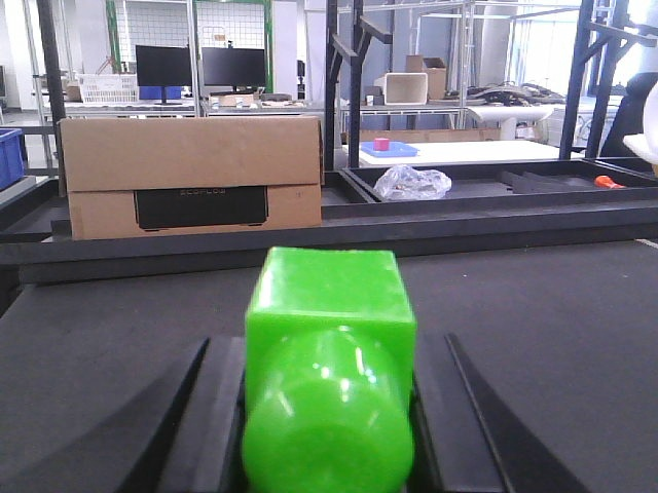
Q: Who is nearer to the camera, the glossy green block near (x=330, y=308) or the crumpled plastic bag near (x=411, y=182)? Format: JSON
A: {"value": "glossy green block"}
Q: Can you tell how far the spot at (x=413, y=164) is from the camera? (Unit: cm) Format: JSON
A: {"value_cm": 207}
Q: Depth to the spot at (x=461, y=173), please. (Unit: cm) Format: JSON
A: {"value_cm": 201}
Q: Give me the range from the camera to the spot at (x=99, y=210). (Unit: cm) Format: JSON
A: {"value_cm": 89}
Q: Depth to the spot at (x=572, y=74), please. (Unit: cm) Format: JSON
A: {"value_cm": 206}
